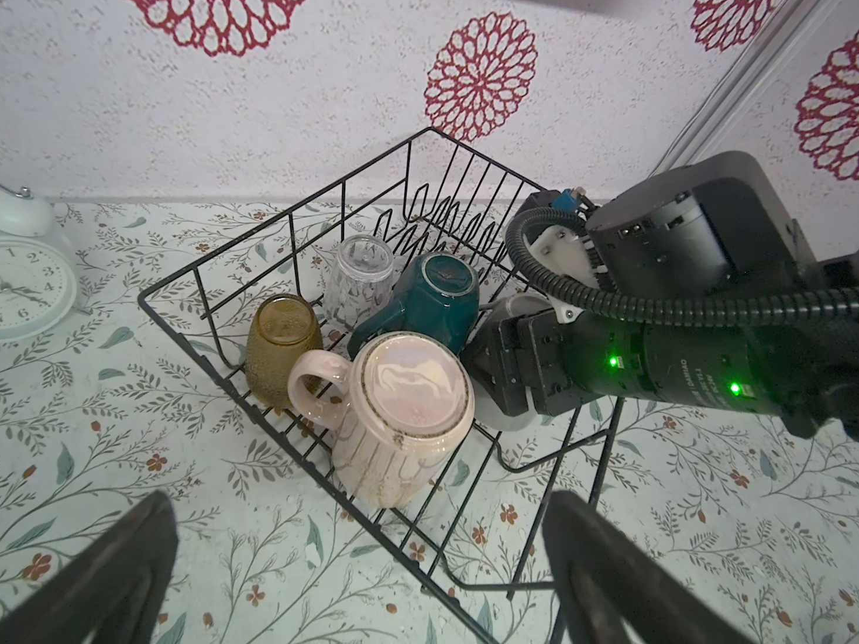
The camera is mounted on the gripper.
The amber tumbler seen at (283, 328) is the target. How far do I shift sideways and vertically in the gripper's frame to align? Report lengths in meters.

The gripper should go 0.068 m to the left and 0.075 m down.

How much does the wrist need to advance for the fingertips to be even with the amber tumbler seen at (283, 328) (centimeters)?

About 19.8 cm along the axis.

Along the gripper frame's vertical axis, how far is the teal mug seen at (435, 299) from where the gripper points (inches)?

The up/down offset of the teal mug seen at (435, 299) from the tool axis, in the gripper's frame, is 2.4 in down.

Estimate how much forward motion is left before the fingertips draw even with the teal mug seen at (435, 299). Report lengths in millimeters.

Roughly 216 mm ahead of the tips.

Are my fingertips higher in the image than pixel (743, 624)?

Yes.

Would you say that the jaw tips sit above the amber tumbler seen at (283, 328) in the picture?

No.

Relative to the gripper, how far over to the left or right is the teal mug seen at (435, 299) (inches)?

Close to 2.0 in to the right.

